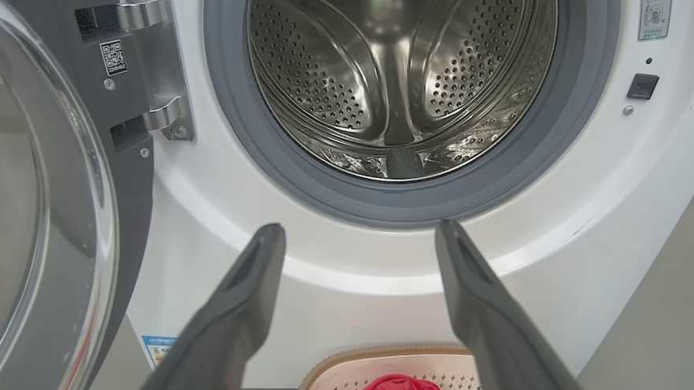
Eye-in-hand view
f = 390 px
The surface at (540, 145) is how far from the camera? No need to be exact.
37 centimeters
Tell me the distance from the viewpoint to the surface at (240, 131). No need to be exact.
36 centimeters
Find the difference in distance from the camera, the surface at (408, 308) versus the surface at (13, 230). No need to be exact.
24 centimeters
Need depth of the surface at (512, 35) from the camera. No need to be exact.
66 centimeters
